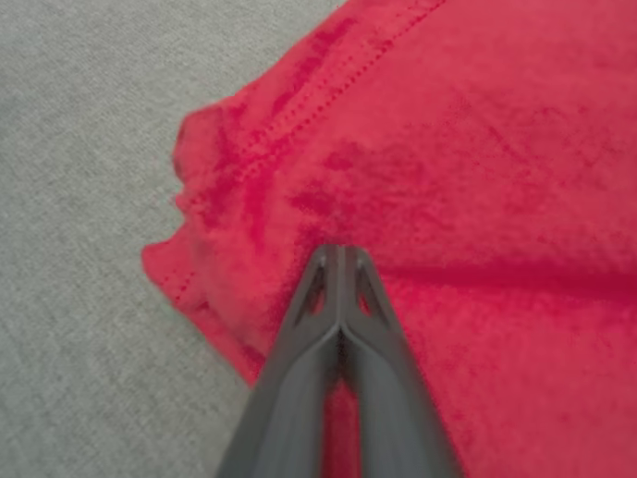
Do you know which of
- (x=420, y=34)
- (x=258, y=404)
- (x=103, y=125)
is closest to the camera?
(x=258, y=404)

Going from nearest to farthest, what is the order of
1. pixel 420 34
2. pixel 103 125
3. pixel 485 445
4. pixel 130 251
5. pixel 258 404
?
pixel 258 404 < pixel 485 445 < pixel 420 34 < pixel 130 251 < pixel 103 125

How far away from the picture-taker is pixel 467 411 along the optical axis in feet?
0.295

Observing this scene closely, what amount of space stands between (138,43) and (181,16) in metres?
0.026

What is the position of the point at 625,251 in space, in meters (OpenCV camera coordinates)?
(0.060, 0.003, 0.088)

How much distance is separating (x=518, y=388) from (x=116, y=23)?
22.6 centimetres

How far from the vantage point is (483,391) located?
0.091 meters

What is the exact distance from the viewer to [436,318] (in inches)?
3.86

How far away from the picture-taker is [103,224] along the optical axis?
142 millimetres

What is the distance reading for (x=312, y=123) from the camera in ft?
0.357

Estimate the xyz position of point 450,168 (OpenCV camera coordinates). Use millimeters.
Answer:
(28, -15, 97)

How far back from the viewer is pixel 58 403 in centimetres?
11.4

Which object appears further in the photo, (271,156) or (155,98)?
(155,98)

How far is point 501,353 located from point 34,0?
0.931 ft

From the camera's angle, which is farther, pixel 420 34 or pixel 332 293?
pixel 420 34

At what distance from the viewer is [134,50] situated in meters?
0.196

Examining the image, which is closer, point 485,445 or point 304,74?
point 485,445

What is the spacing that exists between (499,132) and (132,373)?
0.103 m

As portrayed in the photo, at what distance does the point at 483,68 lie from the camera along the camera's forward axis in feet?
0.332

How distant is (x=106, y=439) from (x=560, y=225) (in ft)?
0.362

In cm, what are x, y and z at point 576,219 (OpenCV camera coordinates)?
(5.1, -0.4, 8.9)

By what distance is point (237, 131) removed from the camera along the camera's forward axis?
11.3 centimetres

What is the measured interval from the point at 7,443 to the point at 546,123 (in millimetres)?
144
